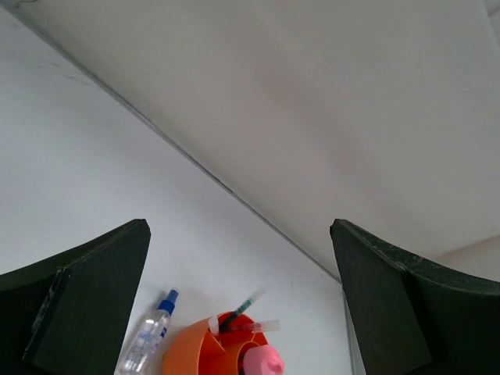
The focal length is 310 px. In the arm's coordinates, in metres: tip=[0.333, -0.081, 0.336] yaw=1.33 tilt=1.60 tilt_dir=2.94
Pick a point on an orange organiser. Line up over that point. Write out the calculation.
Orange organiser: pixel (195, 353)
Where the gripper would land: (12, 348)
Gap right in the picture ≈ 0.169 m
Gap up in the picture ≈ 0.012 m
Picture right, in the arm's axes = (cos(yaw), sin(yaw)) = (cos(1.33), sin(1.33)) = (0.238, 0.971)
Picture up, in the arm's axes = (-sin(yaw), cos(yaw)) = (-0.971, 0.238)
Move = gap right * picture right + gap up * picture up = 0.169 * (0.238, 0.971) + 0.012 * (-0.971, 0.238) = (0.029, 0.167) m
New position = tip + move = (0.333, -0.081) + (0.029, 0.167) = (0.362, 0.086) m
Distance to move = sqrt(0.029^2 + 0.167^2) = 0.169 m
Already lined up (within 0.02 m)? 0.169 >= 0.02, so no
